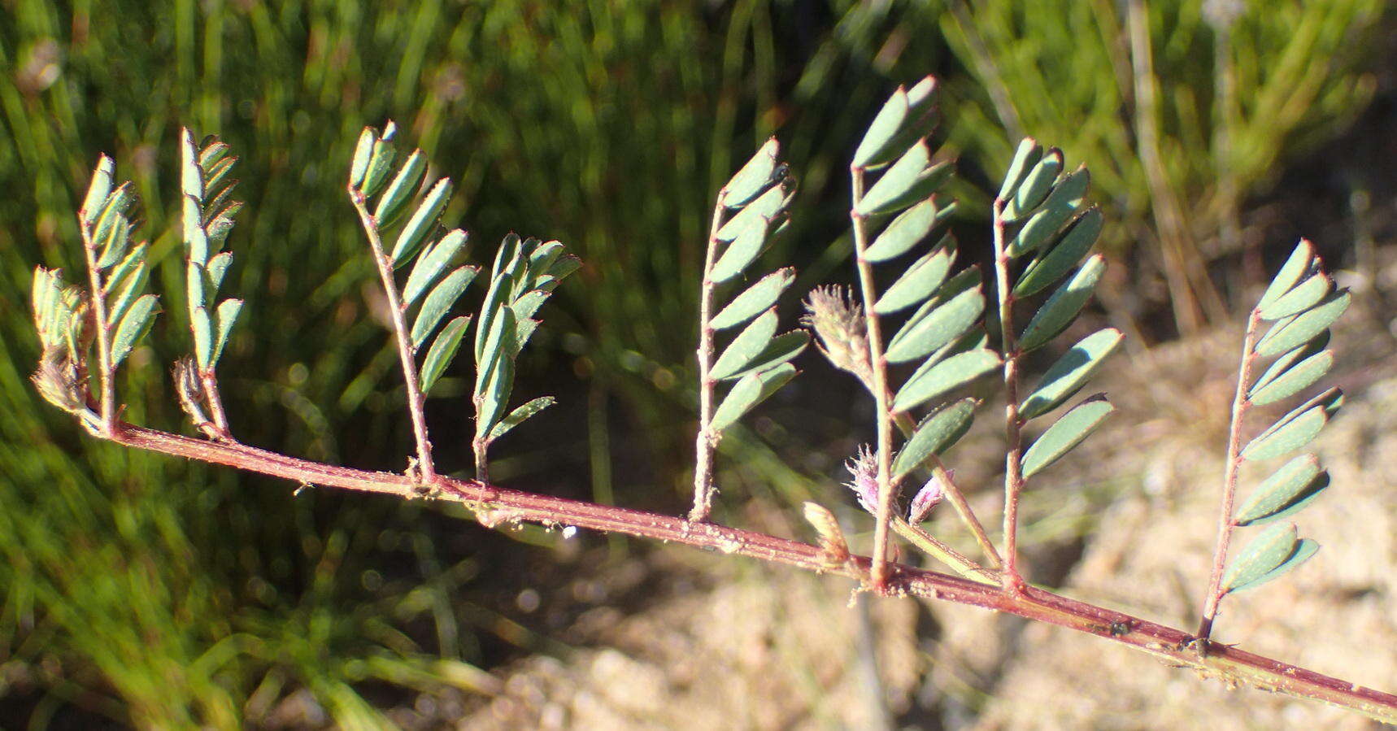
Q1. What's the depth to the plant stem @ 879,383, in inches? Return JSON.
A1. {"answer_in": 4.4}

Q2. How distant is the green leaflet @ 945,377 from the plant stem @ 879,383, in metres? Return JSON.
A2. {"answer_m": 0.005}

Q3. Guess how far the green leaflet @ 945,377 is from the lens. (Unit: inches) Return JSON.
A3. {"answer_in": 4.4}

